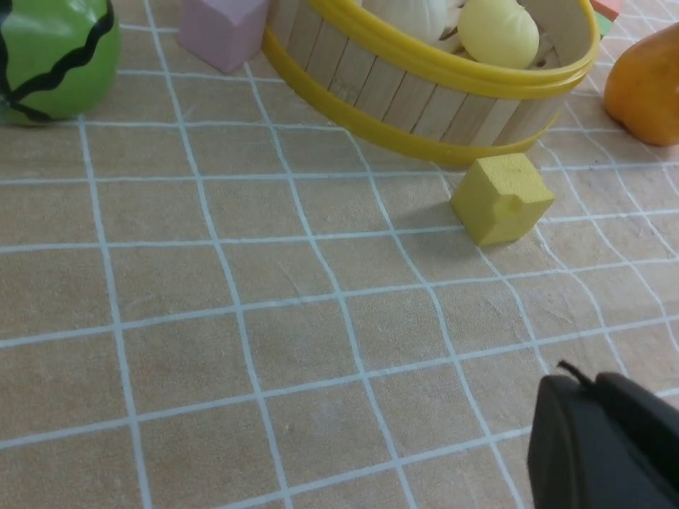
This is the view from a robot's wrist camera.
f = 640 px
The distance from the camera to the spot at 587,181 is 42.2 centimetres.
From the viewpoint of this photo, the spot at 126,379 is 24.0 centimetres away.
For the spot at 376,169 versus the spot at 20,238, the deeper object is the spot at 376,169.
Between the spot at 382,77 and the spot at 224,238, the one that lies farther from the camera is the spot at 382,77.
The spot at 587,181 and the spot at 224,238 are 25.4 centimetres apart.
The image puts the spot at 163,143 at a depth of 31.8 centimetres.
